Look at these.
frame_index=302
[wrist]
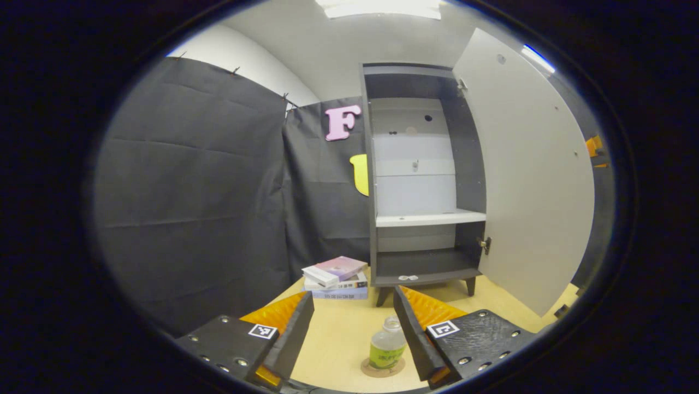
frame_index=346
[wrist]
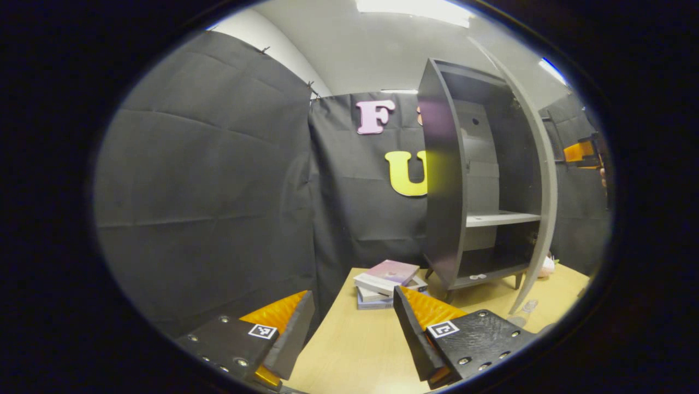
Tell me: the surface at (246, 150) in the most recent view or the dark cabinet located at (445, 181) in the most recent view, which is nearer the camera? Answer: The dark cabinet located at (445, 181) in the most recent view.
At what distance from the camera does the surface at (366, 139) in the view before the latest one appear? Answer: 0.467 m.
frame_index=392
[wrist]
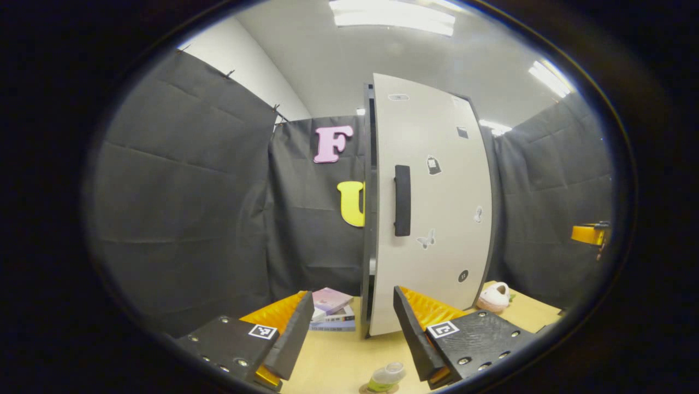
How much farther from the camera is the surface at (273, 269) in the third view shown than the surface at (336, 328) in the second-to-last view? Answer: 0.630 m.
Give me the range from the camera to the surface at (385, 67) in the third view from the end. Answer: 0.487 m.
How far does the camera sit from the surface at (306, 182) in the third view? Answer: 1.152 m.
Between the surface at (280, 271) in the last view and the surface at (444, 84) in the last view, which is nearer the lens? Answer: The surface at (280, 271) in the last view.
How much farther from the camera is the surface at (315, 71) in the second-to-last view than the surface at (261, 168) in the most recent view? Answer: 1.007 m.
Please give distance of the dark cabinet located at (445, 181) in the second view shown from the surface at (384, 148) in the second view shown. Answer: 0.673 m.
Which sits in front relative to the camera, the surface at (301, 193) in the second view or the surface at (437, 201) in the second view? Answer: The surface at (437, 201) in the second view.
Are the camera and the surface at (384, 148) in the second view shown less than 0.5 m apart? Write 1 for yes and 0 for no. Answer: 0
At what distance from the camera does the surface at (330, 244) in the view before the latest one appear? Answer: 1.053 m.
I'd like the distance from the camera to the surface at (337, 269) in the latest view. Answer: 0.975 m.
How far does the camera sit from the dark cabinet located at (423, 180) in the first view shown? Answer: 0.717 m.
